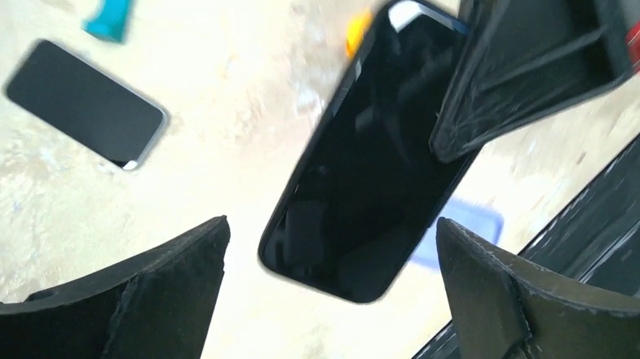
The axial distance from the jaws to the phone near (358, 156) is 2.9 cm.
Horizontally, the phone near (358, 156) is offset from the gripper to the right.
